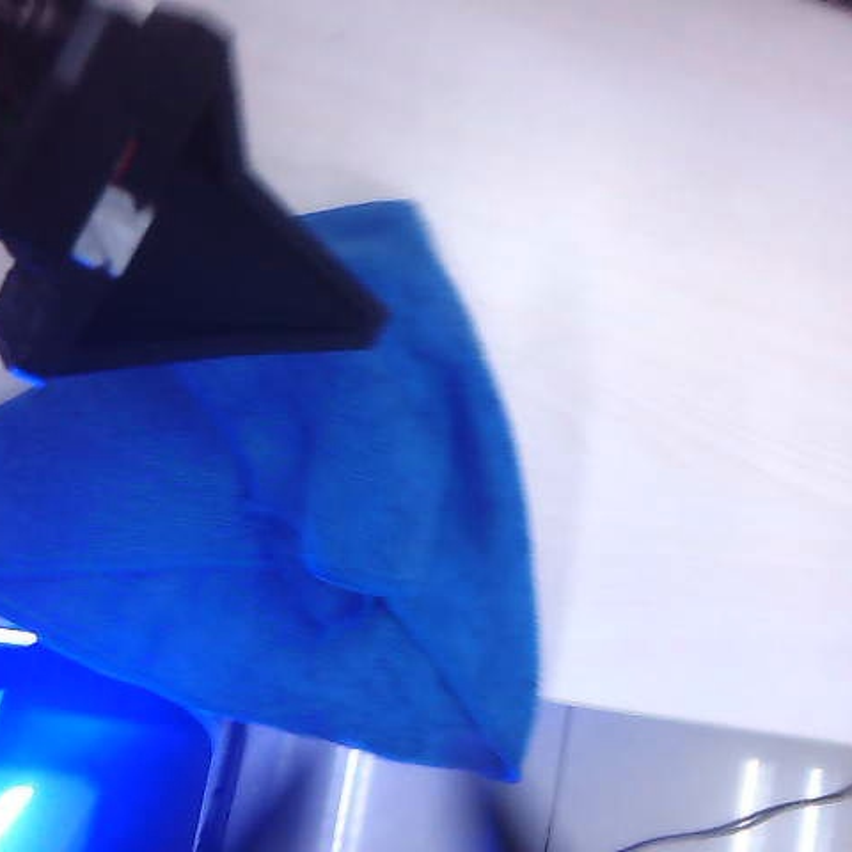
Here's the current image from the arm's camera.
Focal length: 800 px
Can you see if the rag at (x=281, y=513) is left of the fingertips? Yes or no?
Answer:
Yes.
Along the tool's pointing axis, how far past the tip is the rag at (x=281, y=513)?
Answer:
Approximately 153 mm.
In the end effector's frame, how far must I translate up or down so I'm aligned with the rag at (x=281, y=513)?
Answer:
87 mm down.
